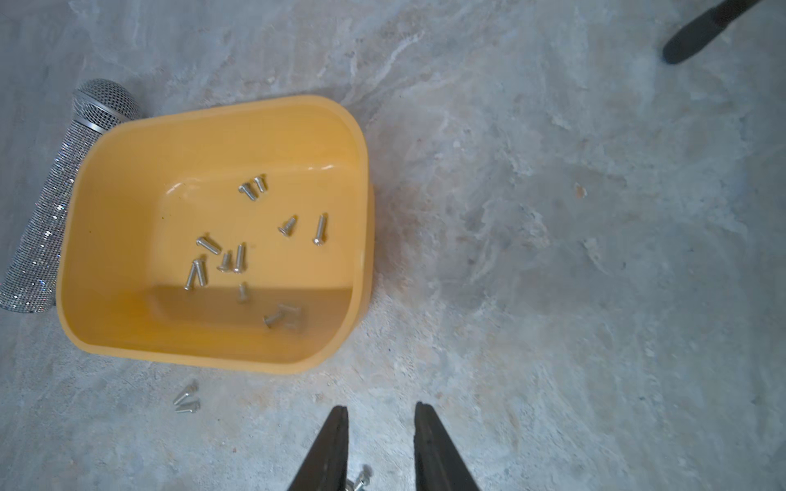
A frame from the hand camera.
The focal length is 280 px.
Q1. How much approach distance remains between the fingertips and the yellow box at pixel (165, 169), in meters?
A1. Approx. 0.204 m

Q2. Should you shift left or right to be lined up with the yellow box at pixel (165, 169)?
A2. Left

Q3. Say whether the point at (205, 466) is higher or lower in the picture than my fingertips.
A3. Lower

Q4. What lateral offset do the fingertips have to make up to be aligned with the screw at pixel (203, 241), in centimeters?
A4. Left 16.8 cm

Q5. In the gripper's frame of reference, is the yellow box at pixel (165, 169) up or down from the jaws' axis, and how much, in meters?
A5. Up 0.043 m

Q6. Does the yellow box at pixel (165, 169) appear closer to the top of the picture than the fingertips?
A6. Yes

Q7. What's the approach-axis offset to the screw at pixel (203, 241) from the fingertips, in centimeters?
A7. Approx. 17.4 cm

